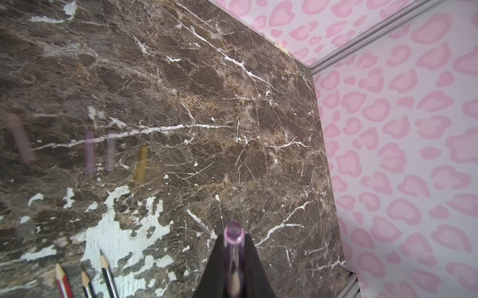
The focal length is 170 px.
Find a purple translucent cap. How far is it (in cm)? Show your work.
Position in the image: (234, 235)
Endpoints: (223, 233), (244, 233)
Size in the image = 244 - 223 = 21 px
Actual size ≈ 1.0 cm
Depth = focal length × actual size / size in the image = 170 × 1.0 / 21 = 8.1 cm
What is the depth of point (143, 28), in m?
0.272
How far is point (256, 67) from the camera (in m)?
0.442
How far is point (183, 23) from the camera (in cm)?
32.4
